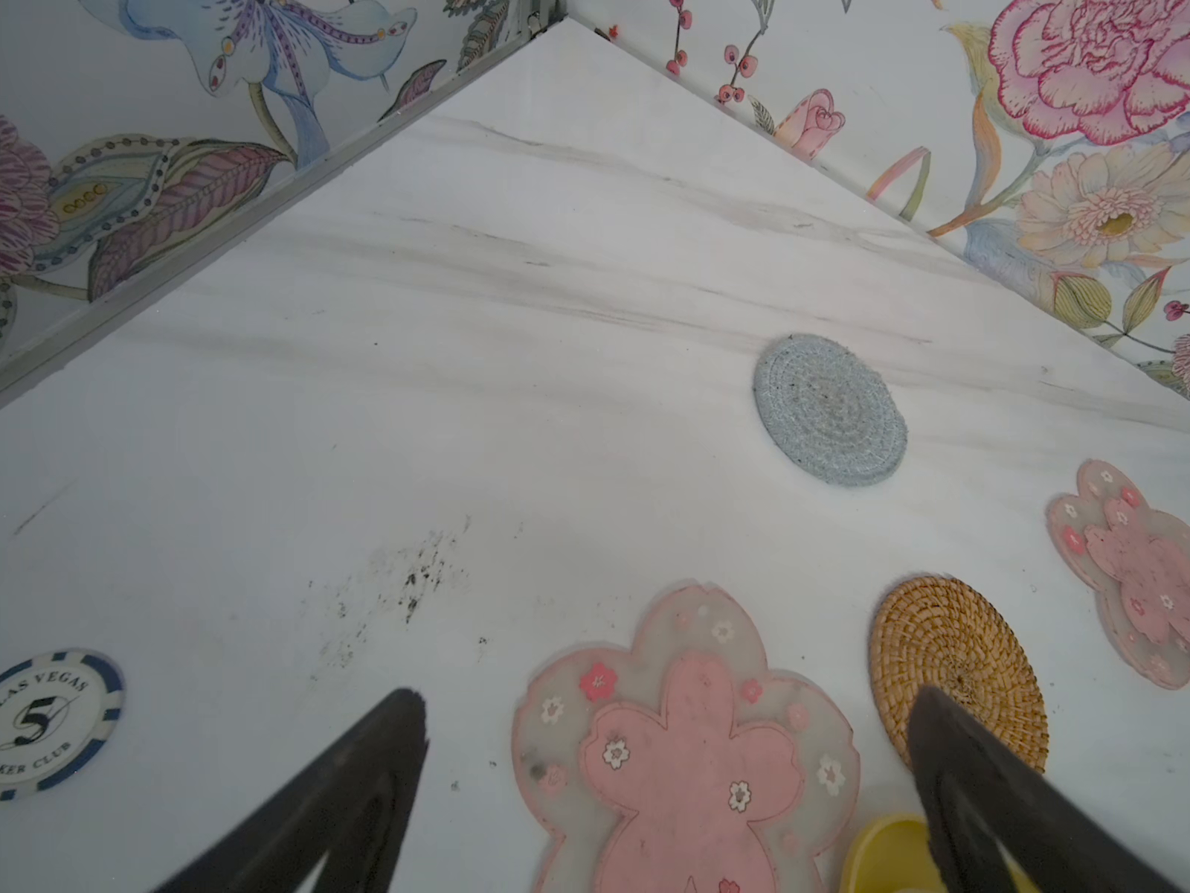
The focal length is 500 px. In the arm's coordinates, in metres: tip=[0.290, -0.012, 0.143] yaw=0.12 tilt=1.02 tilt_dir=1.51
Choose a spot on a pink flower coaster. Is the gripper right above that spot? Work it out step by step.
Pink flower coaster: pixel (686, 760)
Spot straight below the gripper: (569, 737)
Gap right in the picture ≈ 0.051 m
Gap up in the picture ≈ -0.008 m
Picture right, in the arm's axes = (cos(yaw), sin(yaw)) = (cos(0.12), sin(0.12)) = (0.993, 0.120)
Picture up, in the arm's axes = (-sin(yaw), cos(yaw)) = (-0.120, 0.993)
Move = gap right × picture right + gap up × picture up = 0.051 × (0.993, 0.120) + (-0.008) × (-0.120, 0.993) = (0.052, -0.002) m
New position = tip + move = (0.290, -0.012) + (0.052, -0.002) = (0.342, -0.014) m
Length of the move = √(0.052² + (-0.002)²) = 0.052 m
Lined up (within 0.02 m)? 0.052 ≥ 0.02, so no
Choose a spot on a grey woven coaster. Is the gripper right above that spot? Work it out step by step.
Grey woven coaster: pixel (831, 417)
Spot straight below the gripper: (569, 737)
Gap right in the picture ≈ 0.155 m
Gap up in the picture ≈ 0.171 m
Picture right, in the arm's axes = (cos(yaw), sin(yaw)) = (cos(0.12), sin(0.12)) = (0.993, 0.120)
Picture up, in the arm's axes = (-sin(yaw), cos(yaw)) = (-0.120, 0.993)
Move = gap right × picture right + gap up × picture up = 0.155 × (0.993, 0.120) + 0.171 × (-0.120, 0.993) = (0.133, 0.188) m
New position = tip + move = (0.290, -0.012) + (0.133, 0.188) = (0.423, 0.176) m
Length of the move = √(0.133² + 0.188²) = 0.230 m
Lined up (within 0.02 m)? 0.230 ≥ 0.02, so no
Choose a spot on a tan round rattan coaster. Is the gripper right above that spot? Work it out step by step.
Tan round rattan coaster: pixel (944, 640)
Spot straight below the gripper: (569, 737)
Gap right in the picture ≈ 0.201 m
Gap up in the picture ≈ 0.043 m
Picture right, in the arm's axes = (cos(yaw), sin(yaw)) = (cos(0.12), sin(0.12)) = (0.993, 0.120)
Picture up, in the arm's axes = (-sin(yaw), cos(yaw)) = (-0.120, 0.993)
Move = gap right × picture right + gap up × picture up = 0.201 × (0.993, 0.120) + 0.043 × (-0.120, 0.993) = (0.194, 0.067) m
New position = tip + move = (0.290, -0.012) + (0.194, 0.067) = (0.484, 0.055) m
Length of the move = √(0.194² + 0.067²) = 0.205 m
Lined up (within 0.02 m)? 0.205 ≥ 0.02, so no
